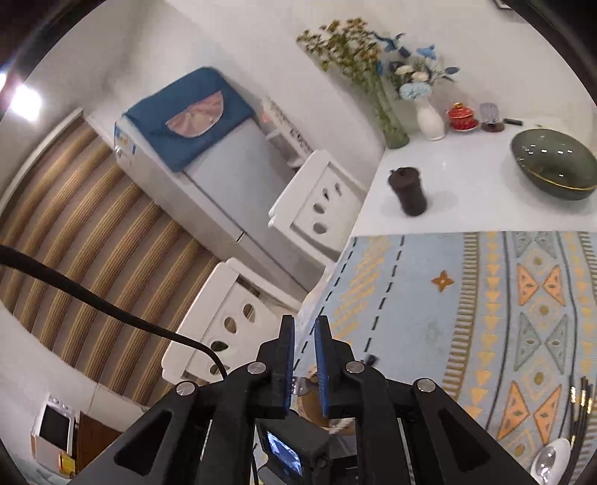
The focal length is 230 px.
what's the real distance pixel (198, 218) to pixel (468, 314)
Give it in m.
1.095 metres.
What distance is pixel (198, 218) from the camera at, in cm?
102.0 centimetres.
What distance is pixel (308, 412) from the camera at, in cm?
23.6 centimetres.
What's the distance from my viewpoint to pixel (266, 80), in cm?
63.4 centimetres.
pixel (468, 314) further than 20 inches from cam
No.
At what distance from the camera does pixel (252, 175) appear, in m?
1.032 metres.
